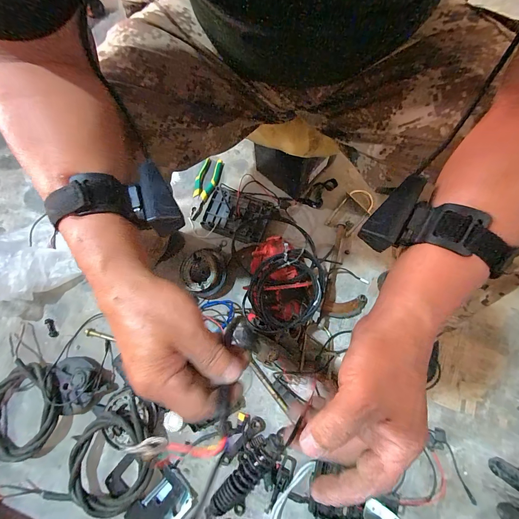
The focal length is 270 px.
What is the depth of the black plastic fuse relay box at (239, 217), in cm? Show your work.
Edge pixels: (207, 204), (267, 226)
Physical span ≈ 17.6 cm
Span in pixels = √((267 − 207)² + (226 − 204)²) = 64 px
Depth = focal length × physical span / span in pixels = 270 × 17.6 / 64 = 74.2 cm
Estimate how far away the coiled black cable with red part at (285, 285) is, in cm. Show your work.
Edge pixels: (280, 237), (280, 333)
Physical span ≈ 21.1 cm
Span in pixels = 333 − 237 = 96 px
Depth = focal length × physical span / span in pixels = 270 × 21.1 / 96 = 59.3 cm
